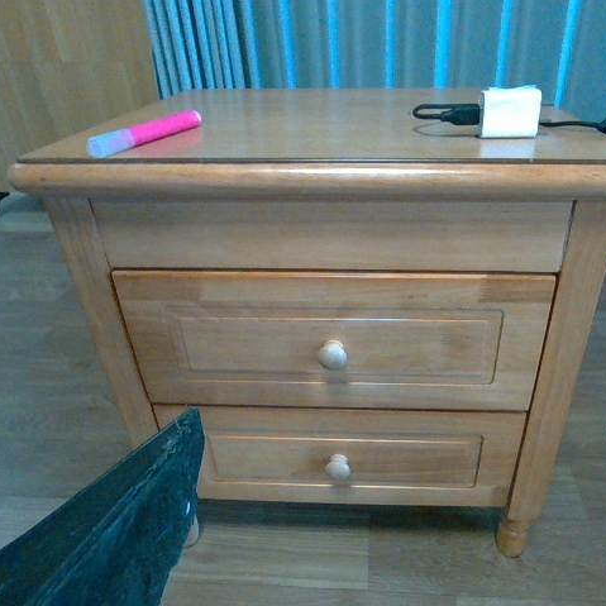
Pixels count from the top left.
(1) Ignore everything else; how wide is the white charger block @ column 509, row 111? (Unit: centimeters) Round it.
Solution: About 5 centimeters
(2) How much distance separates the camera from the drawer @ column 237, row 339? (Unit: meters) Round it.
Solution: About 0.45 meters
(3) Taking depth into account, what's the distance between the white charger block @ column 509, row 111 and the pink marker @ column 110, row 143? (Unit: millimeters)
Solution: About 313 millimeters
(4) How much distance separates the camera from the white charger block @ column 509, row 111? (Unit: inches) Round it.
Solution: About 16 inches
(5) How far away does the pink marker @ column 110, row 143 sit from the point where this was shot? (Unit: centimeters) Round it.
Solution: About 38 centimeters
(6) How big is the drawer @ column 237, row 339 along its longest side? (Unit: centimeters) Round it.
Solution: About 37 centimeters
